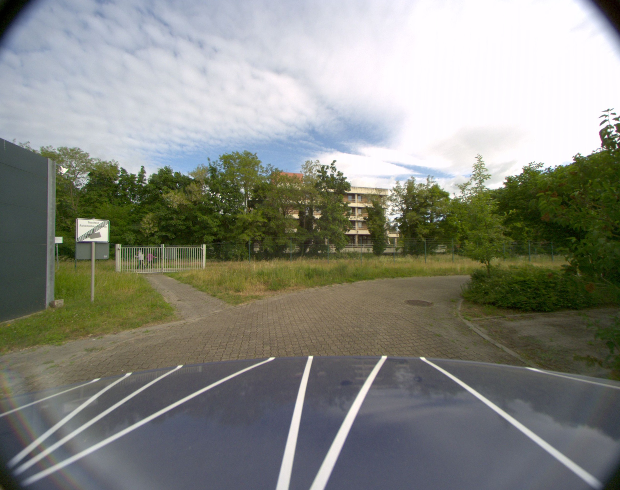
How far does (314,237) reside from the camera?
81.0 feet

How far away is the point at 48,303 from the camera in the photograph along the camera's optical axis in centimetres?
541

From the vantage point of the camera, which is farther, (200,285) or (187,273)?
(187,273)

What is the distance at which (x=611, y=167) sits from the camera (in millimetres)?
2461

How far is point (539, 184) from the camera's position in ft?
29.2

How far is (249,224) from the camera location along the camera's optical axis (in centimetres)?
2592

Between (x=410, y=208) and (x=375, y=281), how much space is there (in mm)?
28145

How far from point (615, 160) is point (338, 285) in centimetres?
829

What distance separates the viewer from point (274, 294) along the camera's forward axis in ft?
25.9

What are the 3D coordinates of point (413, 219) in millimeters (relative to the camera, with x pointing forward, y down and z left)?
(29783, -3754, -14052)

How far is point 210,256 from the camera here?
97.5 feet

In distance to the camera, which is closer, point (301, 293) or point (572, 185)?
point (572, 185)

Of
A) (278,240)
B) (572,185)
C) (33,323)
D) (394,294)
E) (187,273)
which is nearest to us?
(572,185)

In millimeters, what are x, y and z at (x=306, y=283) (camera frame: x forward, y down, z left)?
(9408, 1573, 222)

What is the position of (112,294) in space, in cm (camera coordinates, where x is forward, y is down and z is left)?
(722, 154, 658)

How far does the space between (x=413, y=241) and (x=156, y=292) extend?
33883 mm

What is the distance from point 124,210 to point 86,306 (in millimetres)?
23912

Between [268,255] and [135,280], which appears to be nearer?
[135,280]

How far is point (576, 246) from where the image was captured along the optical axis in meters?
2.59

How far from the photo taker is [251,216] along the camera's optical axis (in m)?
23.6

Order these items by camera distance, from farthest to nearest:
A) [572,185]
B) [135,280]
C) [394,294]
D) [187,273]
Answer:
[187,273] > [135,280] > [394,294] > [572,185]

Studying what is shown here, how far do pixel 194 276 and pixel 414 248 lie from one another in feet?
104

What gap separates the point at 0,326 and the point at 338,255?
2882 cm
